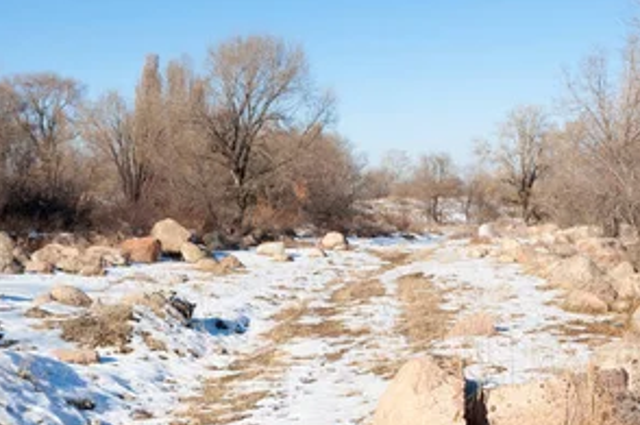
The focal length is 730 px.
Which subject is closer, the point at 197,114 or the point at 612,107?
the point at 612,107

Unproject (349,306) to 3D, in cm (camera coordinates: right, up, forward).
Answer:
(61, -196, 1496)

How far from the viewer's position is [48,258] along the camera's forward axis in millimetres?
16889

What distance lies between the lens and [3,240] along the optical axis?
17328mm

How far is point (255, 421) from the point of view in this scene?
24.9 ft

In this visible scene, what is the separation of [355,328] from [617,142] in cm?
1145

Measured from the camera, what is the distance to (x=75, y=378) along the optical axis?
853cm

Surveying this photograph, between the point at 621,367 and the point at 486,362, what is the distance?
70.1 inches

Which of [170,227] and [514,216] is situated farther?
[514,216]

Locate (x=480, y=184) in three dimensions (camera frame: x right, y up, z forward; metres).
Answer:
(10.53, 1.78, 48.17)

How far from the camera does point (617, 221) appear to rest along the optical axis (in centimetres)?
2159

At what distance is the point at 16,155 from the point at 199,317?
16.1 meters

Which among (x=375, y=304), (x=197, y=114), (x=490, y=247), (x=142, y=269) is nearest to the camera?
(x=375, y=304)

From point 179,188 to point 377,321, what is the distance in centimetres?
1996

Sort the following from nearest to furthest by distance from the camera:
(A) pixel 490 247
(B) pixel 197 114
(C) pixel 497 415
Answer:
(C) pixel 497 415
(A) pixel 490 247
(B) pixel 197 114

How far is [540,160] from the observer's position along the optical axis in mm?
38081

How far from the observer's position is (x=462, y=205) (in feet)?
165

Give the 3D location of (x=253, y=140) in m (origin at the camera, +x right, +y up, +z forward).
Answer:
(-2.92, 3.10, 32.32)

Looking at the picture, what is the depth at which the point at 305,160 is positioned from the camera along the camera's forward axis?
114 feet

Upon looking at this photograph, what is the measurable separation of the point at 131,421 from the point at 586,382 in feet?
15.8

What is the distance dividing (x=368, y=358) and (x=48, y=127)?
3282cm

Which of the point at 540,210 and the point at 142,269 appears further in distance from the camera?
the point at 540,210

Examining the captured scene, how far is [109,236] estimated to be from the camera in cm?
2283
